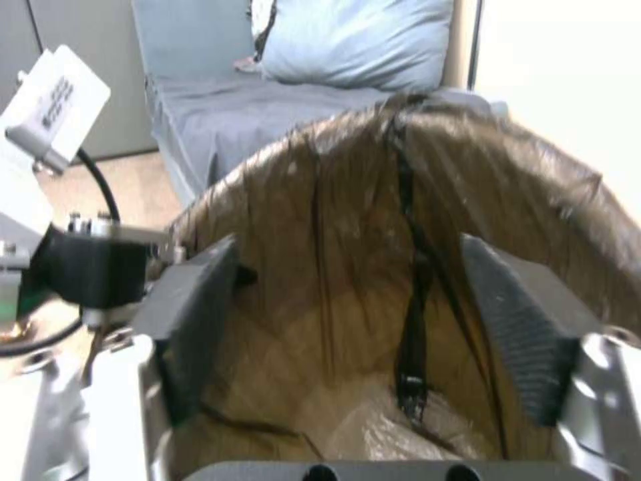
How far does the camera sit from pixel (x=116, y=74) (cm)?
149.6 cm.
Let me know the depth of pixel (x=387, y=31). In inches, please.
33.9 in.
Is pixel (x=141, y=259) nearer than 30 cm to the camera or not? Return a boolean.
True
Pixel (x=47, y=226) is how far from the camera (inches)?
5.7 in.
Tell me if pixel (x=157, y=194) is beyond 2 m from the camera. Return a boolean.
False
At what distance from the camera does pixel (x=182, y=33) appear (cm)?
147.5 cm.
